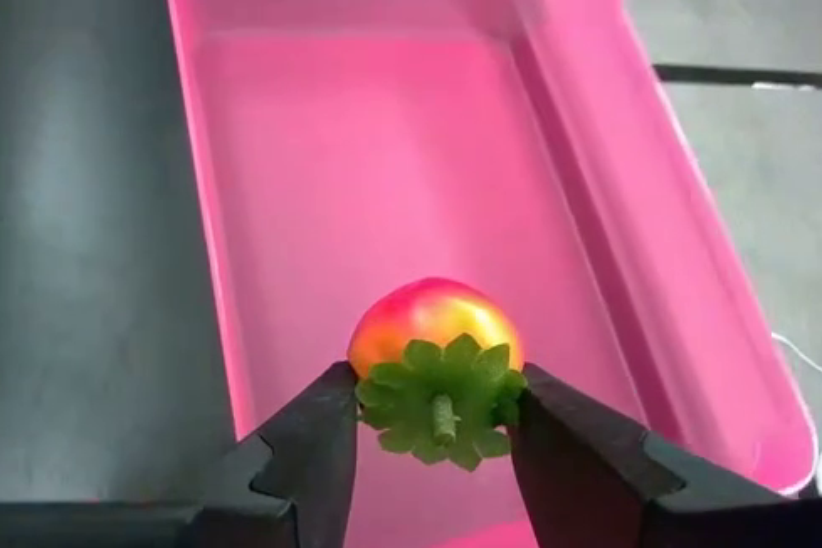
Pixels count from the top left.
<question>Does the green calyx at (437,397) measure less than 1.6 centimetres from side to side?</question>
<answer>No</answer>
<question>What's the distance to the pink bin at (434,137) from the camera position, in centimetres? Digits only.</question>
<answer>26.4</answer>
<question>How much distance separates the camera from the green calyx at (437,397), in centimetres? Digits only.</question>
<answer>9.5</answer>
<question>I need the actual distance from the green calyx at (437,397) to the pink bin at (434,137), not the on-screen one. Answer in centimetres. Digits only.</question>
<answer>19.4</answer>
